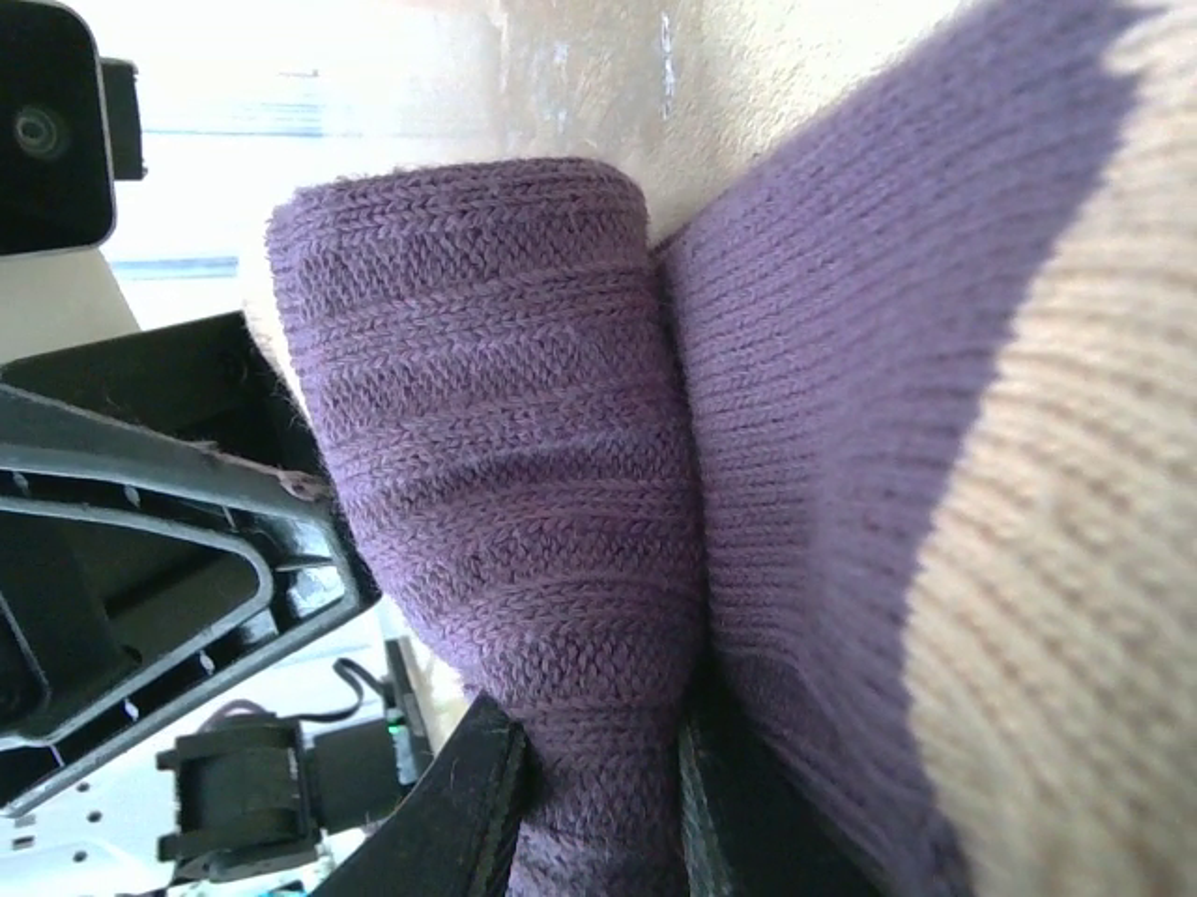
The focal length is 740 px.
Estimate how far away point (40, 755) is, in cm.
11.1
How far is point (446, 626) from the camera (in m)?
0.083
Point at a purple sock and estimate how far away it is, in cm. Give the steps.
Pixel: (487, 430)
Opposite edges: (371, 566), (698, 500)
Span in pixels = √((698 − 371)² + (566 − 500)²) = 334 px
Physical span ≈ 3.9 cm
Depth = focal length × physical span / span in pixels = 740 × 3.9 / 334 = 8.6 cm
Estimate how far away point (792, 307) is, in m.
0.072
